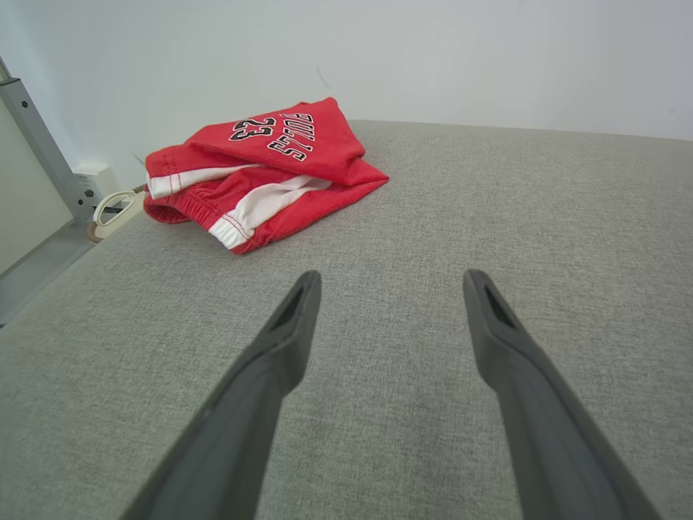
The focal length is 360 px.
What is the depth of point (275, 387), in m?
0.08
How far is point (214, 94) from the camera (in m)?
0.61
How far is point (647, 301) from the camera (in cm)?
18.5
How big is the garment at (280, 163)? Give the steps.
Physical span ≈ 16.0 cm
Edge pixels: (164, 222), (350, 129)
Apparent span = √((350 − 164)² + (222 − 129)²) = 208 px
